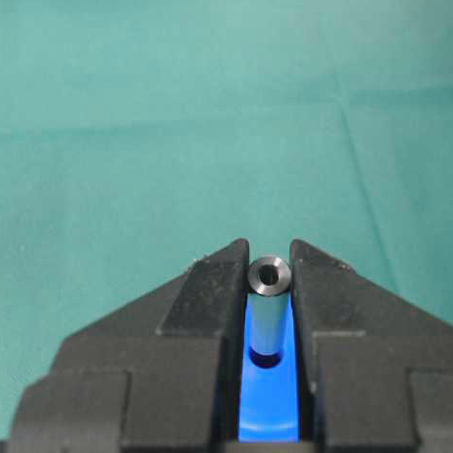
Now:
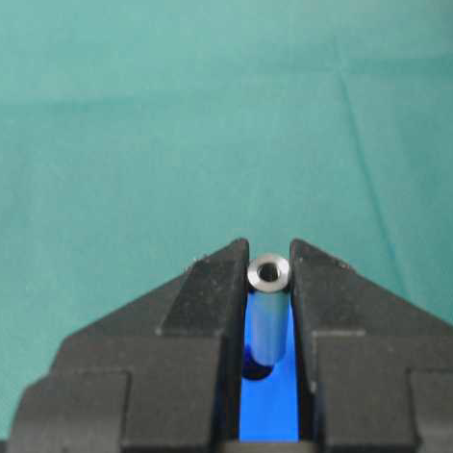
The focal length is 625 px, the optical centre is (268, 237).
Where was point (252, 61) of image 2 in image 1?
[261, 91]
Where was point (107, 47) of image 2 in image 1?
[130, 79]
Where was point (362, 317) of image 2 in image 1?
on the gripper
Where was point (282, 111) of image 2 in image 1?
[288, 136]
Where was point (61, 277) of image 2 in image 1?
[90, 282]
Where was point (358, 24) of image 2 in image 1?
[357, 59]
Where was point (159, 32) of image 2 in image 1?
[177, 65]
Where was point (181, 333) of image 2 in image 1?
on the gripper
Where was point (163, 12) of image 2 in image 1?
[181, 48]
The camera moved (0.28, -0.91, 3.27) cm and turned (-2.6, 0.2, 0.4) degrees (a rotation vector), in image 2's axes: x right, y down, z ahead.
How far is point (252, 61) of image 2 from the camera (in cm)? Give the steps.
In image 1: (261, 91)
Lens distortion: small
With the camera's turn undone = (261, 91) rotated by (2.6, -0.2, -0.4) degrees = (258, 61)
Parallax in x = 258 - 252 = 6 px, too small to triangulate
Depth by eye ≈ 34.4 cm
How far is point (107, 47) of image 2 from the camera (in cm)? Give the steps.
In image 1: (130, 79)
Lens distortion: small
With the camera's turn undone = (130, 79) rotated by (2.6, -0.2, -0.4) degrees = (125, 49)
Parallax in x = 125 - 107 = 18 px
Pixels from centre = 125 - 268 = -143 px
Depth = (focal length × move right - pixels from centre × move ahead) / parallax = (625 × 0.28 - (-143) × 3.27) / 18 = (175 - (-467.61)) / 18 = 642.61 / 18 = 35.7 cm
